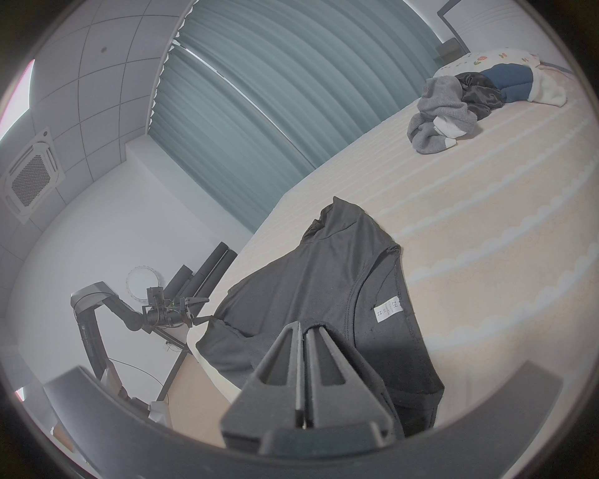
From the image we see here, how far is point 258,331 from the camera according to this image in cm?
29.1

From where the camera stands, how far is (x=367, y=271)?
211 millimetres

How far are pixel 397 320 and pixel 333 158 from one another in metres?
1.307

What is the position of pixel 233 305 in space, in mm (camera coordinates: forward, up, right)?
(481, -213, -214)

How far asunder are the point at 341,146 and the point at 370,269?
5.022 feet

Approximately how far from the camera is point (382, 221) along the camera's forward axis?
10.42 inches

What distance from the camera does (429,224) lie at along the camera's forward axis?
18.5 cm

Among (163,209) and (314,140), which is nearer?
(314,140)

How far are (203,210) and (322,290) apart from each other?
261.0 cm

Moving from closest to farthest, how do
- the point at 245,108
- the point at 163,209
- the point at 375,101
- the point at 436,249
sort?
the point at 436,249 < the point at 375,101 < the point at 245,108 < the point at 163,209

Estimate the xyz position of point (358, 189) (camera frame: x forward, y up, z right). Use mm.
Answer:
(427, 139, 166)

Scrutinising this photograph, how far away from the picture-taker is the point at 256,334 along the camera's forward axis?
0.925 feet

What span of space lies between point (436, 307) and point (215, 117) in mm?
2329

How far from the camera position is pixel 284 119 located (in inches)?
54.40

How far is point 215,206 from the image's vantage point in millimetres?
2428

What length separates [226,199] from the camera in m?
2.373

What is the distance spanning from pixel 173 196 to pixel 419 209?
2.862m

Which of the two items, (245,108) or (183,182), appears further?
(183,182)

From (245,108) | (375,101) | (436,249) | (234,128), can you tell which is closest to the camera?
(436,249)

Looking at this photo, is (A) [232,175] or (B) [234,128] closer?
(B) [234,128]

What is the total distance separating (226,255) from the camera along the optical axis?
2.332m

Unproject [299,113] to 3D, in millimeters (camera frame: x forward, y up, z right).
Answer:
(1299, 1196, 9)

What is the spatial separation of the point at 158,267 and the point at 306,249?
2492mm
